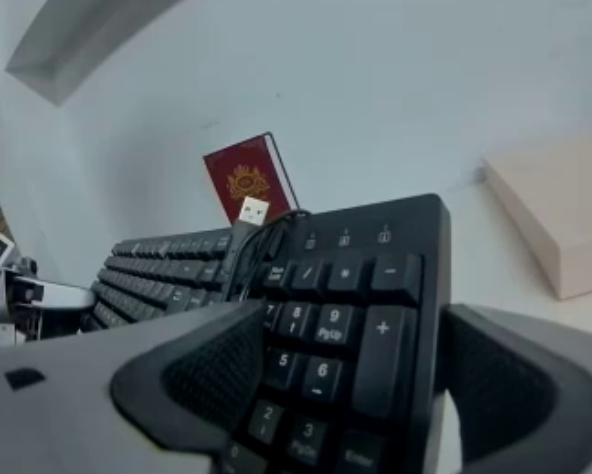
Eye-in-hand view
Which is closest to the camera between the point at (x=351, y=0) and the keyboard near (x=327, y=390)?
The keyboard near (x=327, y=390)
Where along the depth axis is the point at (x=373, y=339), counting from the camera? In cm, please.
8.4 cm
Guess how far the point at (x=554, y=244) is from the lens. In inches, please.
6.8 in
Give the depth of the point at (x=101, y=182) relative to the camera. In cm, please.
79.1 cm
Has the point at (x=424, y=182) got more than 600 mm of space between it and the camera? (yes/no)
No
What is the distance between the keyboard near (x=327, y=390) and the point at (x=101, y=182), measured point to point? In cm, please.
96.1 cm
